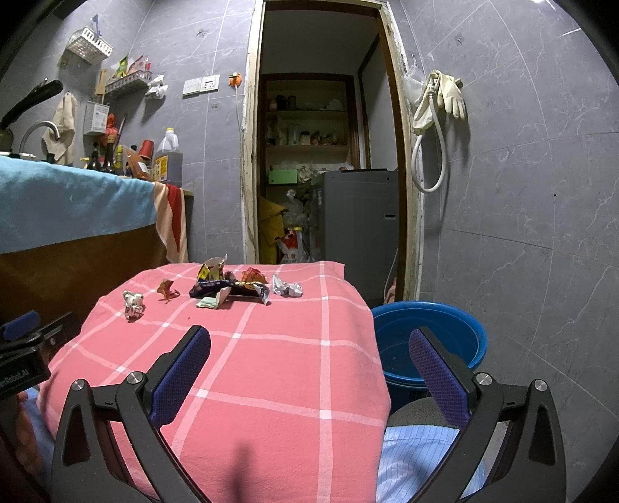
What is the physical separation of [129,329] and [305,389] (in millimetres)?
252

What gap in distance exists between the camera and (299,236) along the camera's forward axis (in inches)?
74.33

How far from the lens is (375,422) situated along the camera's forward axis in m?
0.165

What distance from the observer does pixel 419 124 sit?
752 mm

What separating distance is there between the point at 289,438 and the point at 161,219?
67.4cm

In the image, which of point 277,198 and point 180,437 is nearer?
point 180,437

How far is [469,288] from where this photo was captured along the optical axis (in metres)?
0.753

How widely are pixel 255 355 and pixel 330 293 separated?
6.78 inches

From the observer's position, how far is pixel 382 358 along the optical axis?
0.521m

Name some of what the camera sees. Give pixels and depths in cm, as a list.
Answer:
- hose (442, 146): 76.5 cm
- brown scrap (168, 288): 36.3 cm
- crumpled white ball (288, 288): 37.8 cm
- open doorway (321, 161): 210.7 cm
- grey appliance (360, 213): 130.2 cm
- crumpled white wrapper (133, 304): 28.1 cm

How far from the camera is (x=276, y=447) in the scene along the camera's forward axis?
129 millimetres

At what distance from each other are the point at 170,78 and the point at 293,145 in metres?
1.395

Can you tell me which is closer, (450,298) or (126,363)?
(126,363)

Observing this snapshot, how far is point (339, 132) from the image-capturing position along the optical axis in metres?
2.047

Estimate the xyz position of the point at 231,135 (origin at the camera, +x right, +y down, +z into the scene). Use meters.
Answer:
(-0.302, -0.494, 0.834)

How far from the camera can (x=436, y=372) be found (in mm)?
78

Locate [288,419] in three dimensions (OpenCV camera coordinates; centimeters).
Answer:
(-1.5, 12.6, 15.4)

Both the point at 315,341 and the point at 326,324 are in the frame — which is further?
the point at 326,324
